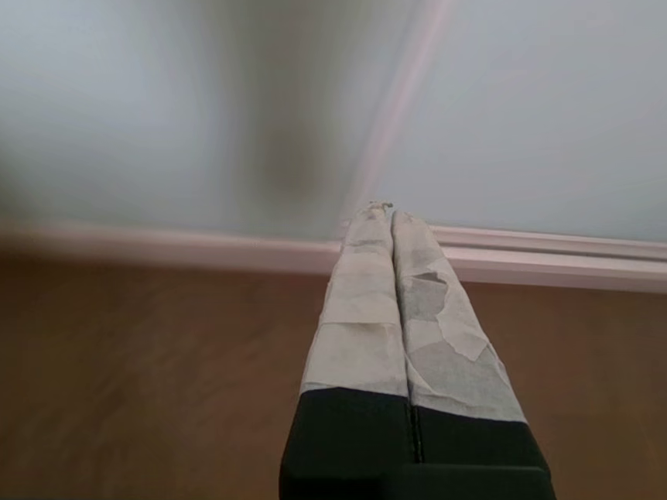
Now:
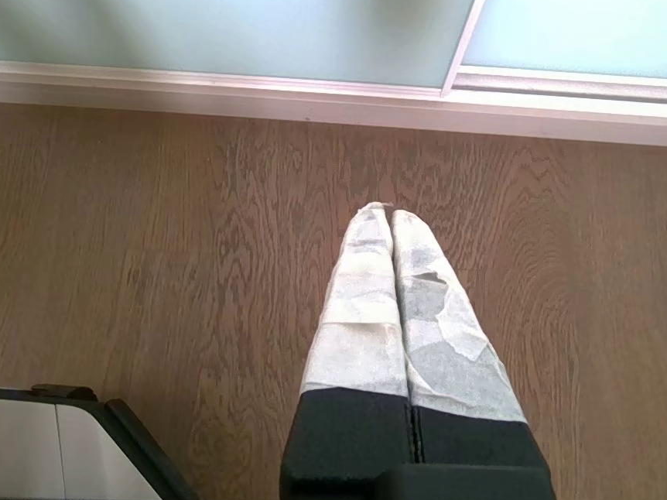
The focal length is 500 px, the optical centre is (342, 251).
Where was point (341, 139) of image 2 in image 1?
[235, 282]
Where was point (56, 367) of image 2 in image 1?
out of view
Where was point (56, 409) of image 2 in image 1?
out of view
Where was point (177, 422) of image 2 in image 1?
out of view
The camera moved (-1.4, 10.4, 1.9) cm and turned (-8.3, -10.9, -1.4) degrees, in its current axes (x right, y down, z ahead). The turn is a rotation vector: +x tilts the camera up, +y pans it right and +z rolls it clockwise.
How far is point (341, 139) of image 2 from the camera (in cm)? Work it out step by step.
Same point in image 1: (235, 282)
Lens distortion: small
Without the rotation = (235, 282) rotated by (8.3, 10.9, 1.4) degrees = (332, 208)
Disparity in y = 208 − 139 = 69 px
Pixels from centre = 208 − 251 = -43 px
Depth = (focal length × move down − pixels from centre × move ahead) / disparity = (500 × 10.4 − (-43) × 1.9) / 69 = (5200 − (-81.7)) / 69 = 5281.7 / 69 = 76.5 cm
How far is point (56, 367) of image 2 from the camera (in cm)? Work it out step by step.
Same point in image 1: out of view, so can't triangulate
Depth ≈ 67.0 cm
